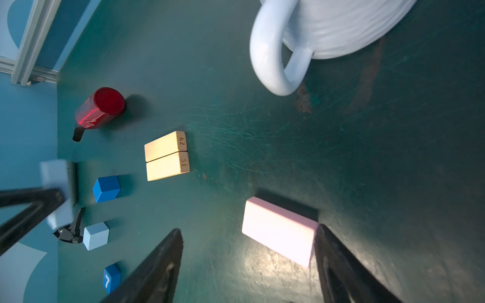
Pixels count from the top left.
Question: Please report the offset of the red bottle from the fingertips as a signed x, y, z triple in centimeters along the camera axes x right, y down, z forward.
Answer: (-23.7, -10.4, 19.4)

